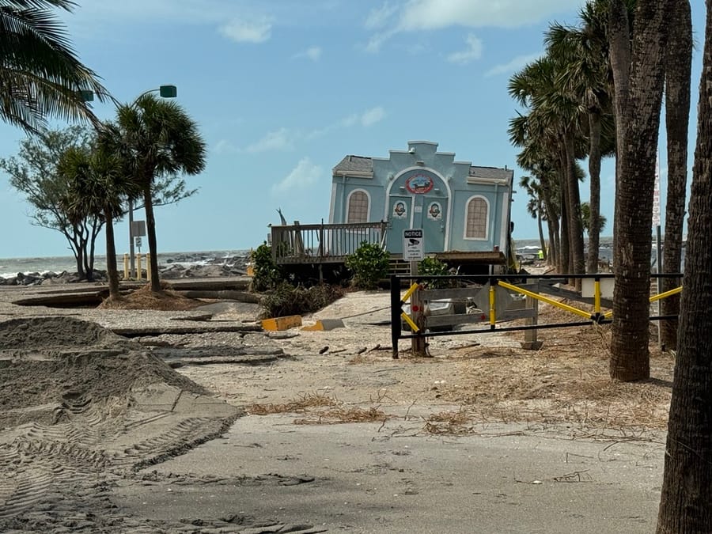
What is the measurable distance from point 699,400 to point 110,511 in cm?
357

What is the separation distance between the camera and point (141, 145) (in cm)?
3094

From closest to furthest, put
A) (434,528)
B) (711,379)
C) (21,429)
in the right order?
(711,379), (434,528), (21,429)

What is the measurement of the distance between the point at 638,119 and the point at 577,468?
4.60 m

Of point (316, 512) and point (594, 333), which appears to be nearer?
point (316, 512)

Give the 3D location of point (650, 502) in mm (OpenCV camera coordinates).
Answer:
(1913, 1530, 5555)

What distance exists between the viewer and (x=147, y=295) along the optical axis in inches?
1237

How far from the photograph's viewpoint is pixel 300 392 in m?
10.7

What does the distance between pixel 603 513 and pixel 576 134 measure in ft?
87.0

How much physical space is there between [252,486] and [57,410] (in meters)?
3.58

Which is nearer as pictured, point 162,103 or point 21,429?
point 21,429

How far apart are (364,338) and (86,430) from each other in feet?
31.6

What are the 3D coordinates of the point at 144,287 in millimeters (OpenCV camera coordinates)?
(-8207, 798, 33188)

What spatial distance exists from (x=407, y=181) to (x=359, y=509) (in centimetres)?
2811

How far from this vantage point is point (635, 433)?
7629mm

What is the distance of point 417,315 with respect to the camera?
44.1 feet

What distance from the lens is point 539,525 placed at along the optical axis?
513 centimetres

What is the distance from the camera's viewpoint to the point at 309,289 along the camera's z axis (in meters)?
25.5

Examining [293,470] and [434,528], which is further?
[293,470]

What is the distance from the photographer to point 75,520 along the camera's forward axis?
5.16m

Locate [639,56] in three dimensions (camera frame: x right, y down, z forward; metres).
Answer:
(3.08, -2.28, 9.29)

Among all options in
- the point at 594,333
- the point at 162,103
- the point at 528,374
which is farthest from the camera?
the point at 162,103

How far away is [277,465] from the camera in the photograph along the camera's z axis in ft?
22.0
